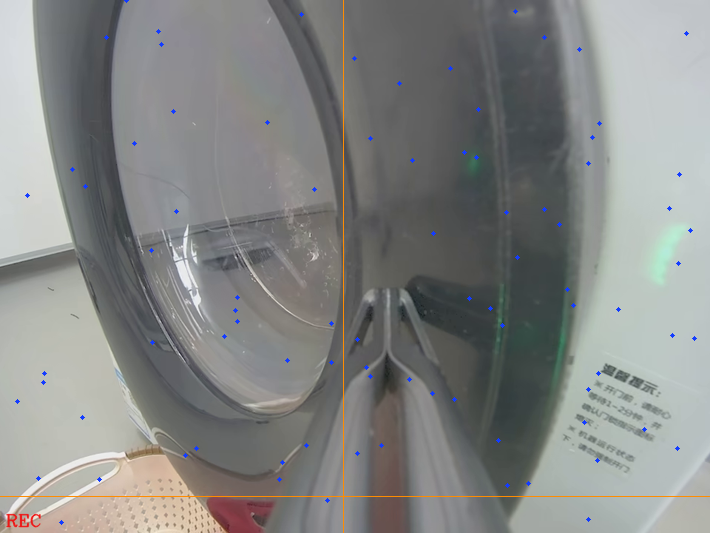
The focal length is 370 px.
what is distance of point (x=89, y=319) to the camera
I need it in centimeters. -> 78.7cm
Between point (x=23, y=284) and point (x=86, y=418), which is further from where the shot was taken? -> point (x=23, y=284)
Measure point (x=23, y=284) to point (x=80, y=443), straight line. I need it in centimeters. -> 52.8cm
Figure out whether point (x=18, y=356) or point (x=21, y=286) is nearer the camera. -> point (x=18, y=356)
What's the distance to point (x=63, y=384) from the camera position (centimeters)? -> 63.2cm
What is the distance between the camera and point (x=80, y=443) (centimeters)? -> 54.5cm
